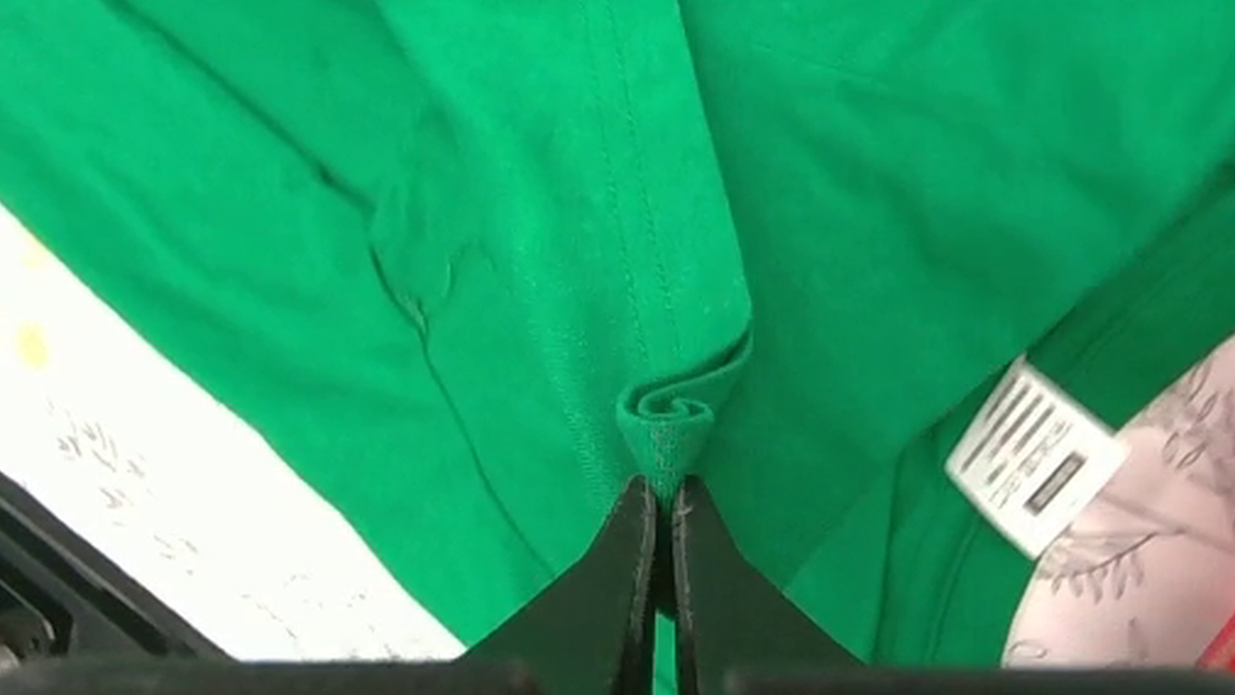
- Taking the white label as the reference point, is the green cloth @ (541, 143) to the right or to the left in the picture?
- left
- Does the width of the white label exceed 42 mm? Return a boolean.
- false
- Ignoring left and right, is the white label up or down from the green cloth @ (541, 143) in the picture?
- down
